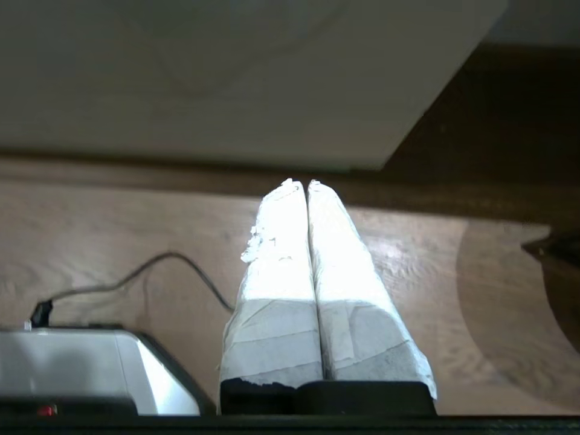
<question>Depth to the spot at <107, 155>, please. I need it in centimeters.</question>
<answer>87.1 centimeters</answer>
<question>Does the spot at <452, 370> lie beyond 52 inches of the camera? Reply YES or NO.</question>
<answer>NO</answer>
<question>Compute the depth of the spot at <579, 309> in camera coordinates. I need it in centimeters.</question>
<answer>87.3 centimeters</answer>
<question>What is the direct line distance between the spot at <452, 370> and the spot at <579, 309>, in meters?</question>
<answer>0.322 meters</answer>
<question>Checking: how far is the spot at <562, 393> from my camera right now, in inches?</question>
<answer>32.5 inches</answer>
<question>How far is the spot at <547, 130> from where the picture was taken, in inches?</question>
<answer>38.4 inches</answer>
